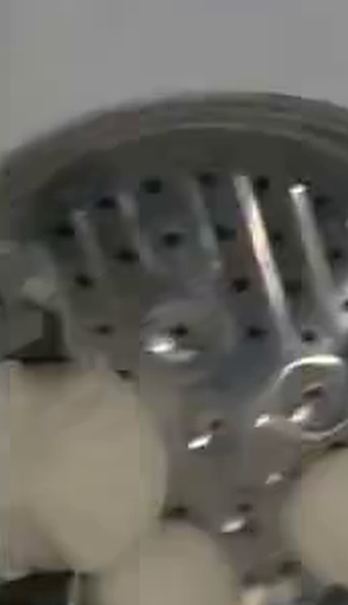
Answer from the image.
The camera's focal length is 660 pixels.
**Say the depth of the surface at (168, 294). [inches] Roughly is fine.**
13

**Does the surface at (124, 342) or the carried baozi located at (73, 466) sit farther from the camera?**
surface at (124, 342)

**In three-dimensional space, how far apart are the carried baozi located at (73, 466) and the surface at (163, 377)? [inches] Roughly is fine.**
6

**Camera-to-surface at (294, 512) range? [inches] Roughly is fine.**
12

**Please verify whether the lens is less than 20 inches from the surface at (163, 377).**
Yes

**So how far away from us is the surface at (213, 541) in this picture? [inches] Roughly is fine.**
13

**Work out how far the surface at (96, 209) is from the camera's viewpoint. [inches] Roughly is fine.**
12

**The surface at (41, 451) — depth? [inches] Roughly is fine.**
7

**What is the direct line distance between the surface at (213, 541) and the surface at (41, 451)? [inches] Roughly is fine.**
7

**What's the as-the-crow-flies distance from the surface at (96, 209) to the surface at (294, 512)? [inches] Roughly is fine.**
7

